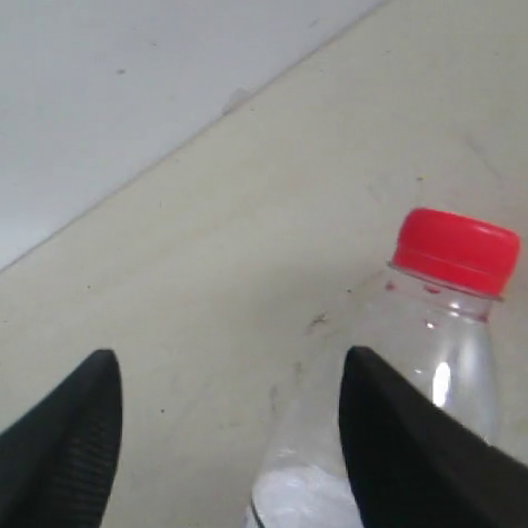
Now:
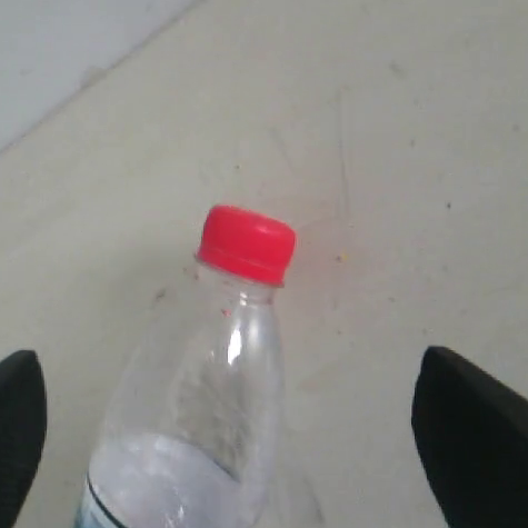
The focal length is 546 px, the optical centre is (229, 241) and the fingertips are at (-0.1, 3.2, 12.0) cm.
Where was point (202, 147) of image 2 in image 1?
[373, 161]
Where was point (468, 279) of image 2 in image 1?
out of view
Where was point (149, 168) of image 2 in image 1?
[305, 187]
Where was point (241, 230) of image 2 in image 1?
[456, 231]
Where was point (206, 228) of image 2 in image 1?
[404, 231]
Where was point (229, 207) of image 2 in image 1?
[433, 209]
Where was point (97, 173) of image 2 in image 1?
[242, 196]
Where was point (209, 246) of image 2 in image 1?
[411, 250]
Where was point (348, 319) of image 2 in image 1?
out of view
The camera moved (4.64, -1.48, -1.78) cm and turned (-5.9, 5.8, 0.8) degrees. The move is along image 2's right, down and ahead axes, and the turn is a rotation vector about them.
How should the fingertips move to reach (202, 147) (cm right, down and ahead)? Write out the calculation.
Same point in image 1: (373, 161)
Lens distortion: small
With the camera's turn undone = (373, 161) rotated by (5.9, -5.8, -0.8) degrees = (316, 103)
Parallax in x = 316 − 202 = 114 px
Pixels from centre = 316 − 229 = 87 px
Depth = (focal length × move right − pixels from centre × move ahead) ÷ parallax = (546 × 4.64 − 87 × (-1.78)) ÷ 114 = (2533.44 − (-154.86)) ÷ 114 = 2688.3 ÷ 114 = 23.6 cm
Right of the camera = (x − centre x) × depth ÷ focal length = (202 − 229) × 23.6 ÷ 546 = -1.2 cm
Down from the camera = (y − centre y) × depth ÷ focal length = (147 − 241) × 23.6 ÷ 546 = -4.1 cm
Offset = (right, down, depth) − fingertips = (-1.2, -4.1, 23.6) − (-0.1, 3.2, 12.0) = (-1.1, -7.3, 11.6) cm
Between the fingers? no
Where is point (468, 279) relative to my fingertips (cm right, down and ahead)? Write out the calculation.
Same point in image 1: out of view, so can't triangulate
Depth ≈ 16.8 cm
Right of the camera = (x − centre x) × depth ÷ focal length = (468 − 229) × 16.8 ÷ 546 = 7.4 cm
Down from the camera = (y − centre y) × depth ÷ focal length = (279 − 241) × 16.8 ÷ 546 = 1.2 cm
Offset = (right, down, depth) − fingertips = (7.4, 1.2, 16.8) − (-0.1, 3.2, 12.0) = (7.5, -2.0, 4.8) cm
Between the fingers? no
